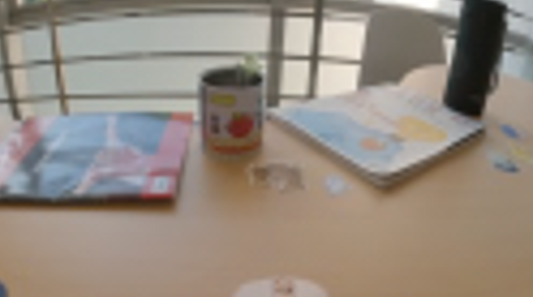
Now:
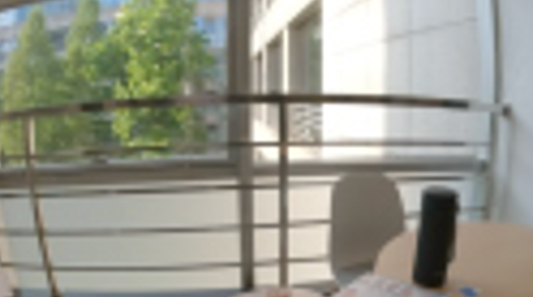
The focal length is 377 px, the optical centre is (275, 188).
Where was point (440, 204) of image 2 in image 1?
[485, 8]
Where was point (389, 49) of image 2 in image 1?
out of view
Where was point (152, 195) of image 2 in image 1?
[176, 18]
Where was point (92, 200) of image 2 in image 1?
[112, 24]
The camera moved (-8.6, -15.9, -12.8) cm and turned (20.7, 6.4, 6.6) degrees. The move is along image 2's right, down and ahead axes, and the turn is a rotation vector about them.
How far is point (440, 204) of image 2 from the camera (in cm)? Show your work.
In image 1: (485, 8)
Lens distortion: too large to triangulate
Depth by eye ≈ 72.8 cm
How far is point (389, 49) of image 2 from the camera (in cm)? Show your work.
In image 1: out of view, so can't triangulate
Depth by eye ≈ 280.8 cm
